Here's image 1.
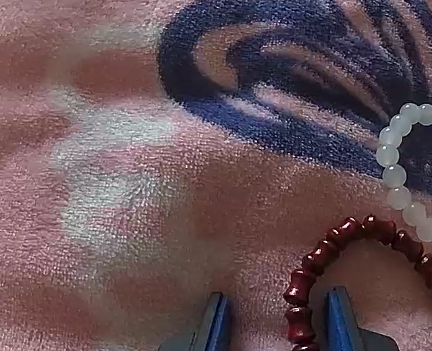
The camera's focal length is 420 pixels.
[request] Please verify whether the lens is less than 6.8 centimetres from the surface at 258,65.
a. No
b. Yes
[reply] a
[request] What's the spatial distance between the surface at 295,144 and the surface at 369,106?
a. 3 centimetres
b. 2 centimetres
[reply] a
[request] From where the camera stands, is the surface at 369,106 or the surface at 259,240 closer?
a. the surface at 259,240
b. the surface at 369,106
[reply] a
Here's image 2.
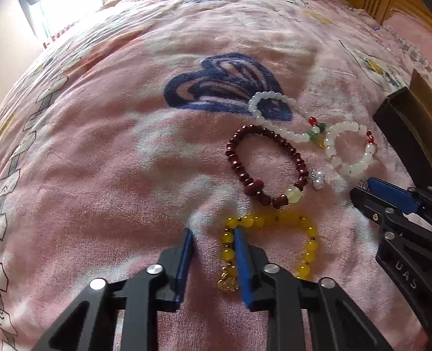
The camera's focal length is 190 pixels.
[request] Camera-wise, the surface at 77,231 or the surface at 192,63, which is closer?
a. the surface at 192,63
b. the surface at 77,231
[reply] b
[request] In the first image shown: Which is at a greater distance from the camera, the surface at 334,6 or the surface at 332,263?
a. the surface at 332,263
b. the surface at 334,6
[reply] b
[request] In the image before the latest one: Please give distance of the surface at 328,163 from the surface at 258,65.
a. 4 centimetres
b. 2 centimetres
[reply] a
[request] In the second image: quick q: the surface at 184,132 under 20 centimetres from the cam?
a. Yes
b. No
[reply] a
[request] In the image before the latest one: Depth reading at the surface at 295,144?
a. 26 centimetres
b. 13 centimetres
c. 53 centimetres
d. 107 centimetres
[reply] b
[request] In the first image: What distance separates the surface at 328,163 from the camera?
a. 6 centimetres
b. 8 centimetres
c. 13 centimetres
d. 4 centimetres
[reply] c
